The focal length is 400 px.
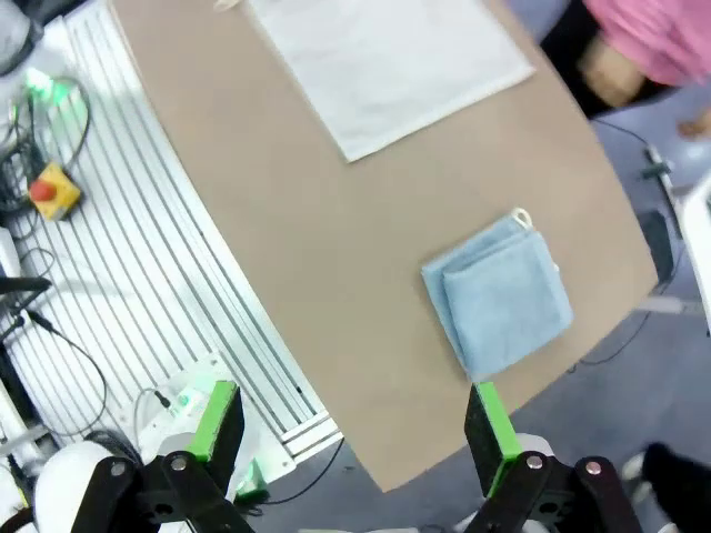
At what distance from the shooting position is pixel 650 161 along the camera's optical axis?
1.599 metres

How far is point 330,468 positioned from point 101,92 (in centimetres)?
139.1

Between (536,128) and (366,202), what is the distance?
11.90 inches

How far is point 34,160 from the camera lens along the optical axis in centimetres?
55.4

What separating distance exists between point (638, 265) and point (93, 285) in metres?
0.951

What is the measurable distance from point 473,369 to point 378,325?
0.462 ft

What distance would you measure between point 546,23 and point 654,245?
3.989 ft

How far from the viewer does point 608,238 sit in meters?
0.572

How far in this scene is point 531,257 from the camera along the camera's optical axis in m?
0.528

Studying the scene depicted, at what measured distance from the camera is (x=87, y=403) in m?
0.592

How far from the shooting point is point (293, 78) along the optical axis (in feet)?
1.682

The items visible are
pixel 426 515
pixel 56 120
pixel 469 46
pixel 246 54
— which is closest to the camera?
pixel 246 54

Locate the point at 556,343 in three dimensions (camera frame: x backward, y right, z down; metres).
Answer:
(-0.555, 0.302, 0.103)

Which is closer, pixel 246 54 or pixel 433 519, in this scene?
pixel 246 54

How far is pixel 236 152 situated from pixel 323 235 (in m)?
0.163

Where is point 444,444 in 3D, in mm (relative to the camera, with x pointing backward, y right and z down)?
(-531, 125, 241)

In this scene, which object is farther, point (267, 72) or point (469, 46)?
point (469, 46)

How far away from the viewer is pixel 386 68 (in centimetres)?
52.9

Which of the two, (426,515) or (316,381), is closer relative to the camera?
(316,381)

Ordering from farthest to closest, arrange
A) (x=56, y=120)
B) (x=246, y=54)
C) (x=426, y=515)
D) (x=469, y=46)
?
1. (x=426, y=515)
2. (x=56, y=120)
3. (x=469, y=46)
4. (x=246, y=54)

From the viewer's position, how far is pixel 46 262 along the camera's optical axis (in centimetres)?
58.6

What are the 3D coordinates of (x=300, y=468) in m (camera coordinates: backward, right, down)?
(-1.386, -0.213, 0.723)

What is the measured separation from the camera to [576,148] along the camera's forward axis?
1.861 ft
